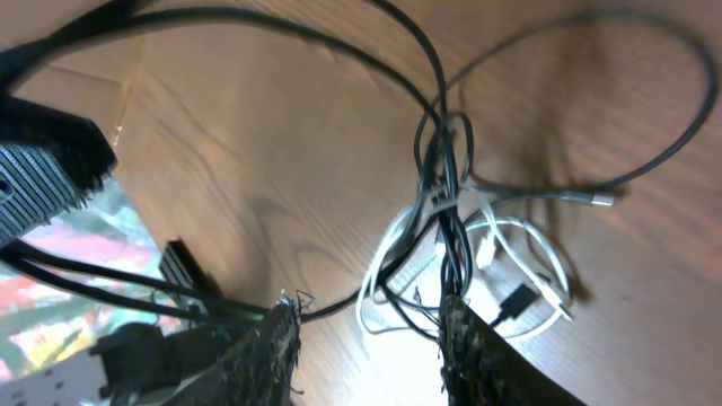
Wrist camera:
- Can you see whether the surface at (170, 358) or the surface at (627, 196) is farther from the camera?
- The surface at (170, 358).
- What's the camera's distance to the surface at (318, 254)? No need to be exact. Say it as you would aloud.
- Forty-three centimetres.
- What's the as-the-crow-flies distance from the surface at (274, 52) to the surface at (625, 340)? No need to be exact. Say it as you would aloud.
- Forty-eight centimetres.
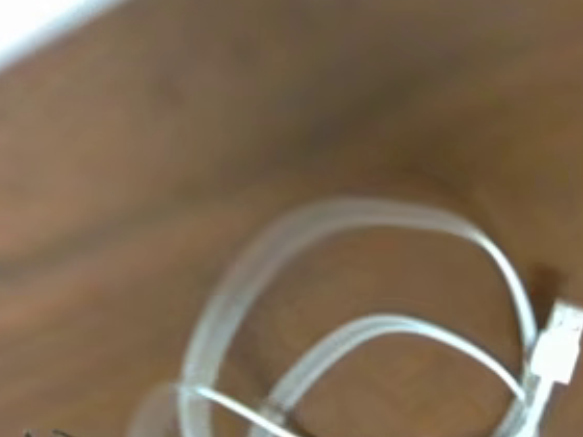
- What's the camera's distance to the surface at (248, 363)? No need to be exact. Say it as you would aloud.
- Twenty-six centimetres.
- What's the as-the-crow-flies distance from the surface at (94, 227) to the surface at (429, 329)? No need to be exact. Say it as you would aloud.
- Fourteen centimetres.
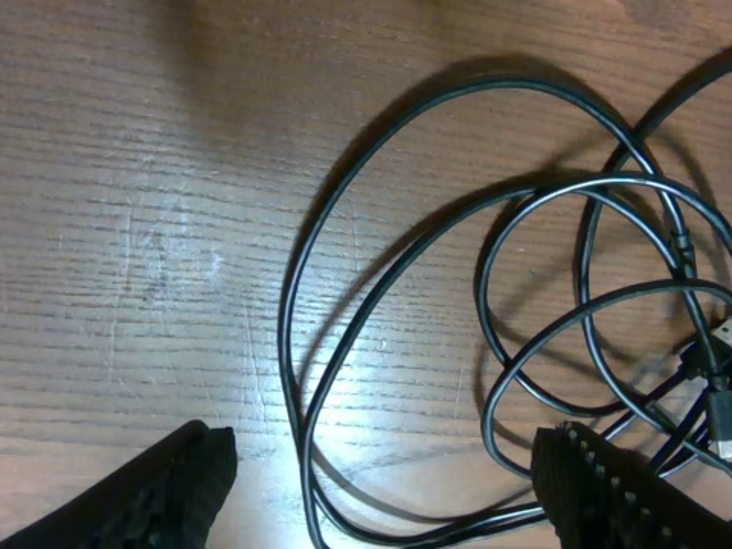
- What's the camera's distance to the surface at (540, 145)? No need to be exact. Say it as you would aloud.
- Seventeen centimetres.
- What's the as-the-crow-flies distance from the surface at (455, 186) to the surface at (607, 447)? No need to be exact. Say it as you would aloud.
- Eleven centimetres.
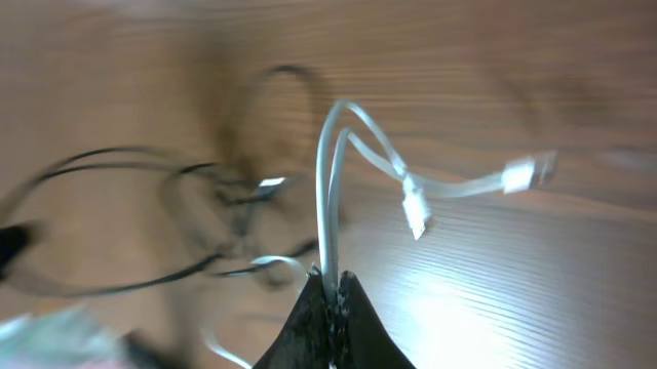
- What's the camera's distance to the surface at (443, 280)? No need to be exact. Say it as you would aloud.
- Twenty-nine centimetres.
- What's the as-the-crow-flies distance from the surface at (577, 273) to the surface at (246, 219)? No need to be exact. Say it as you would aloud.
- Thirty-five centimetres.
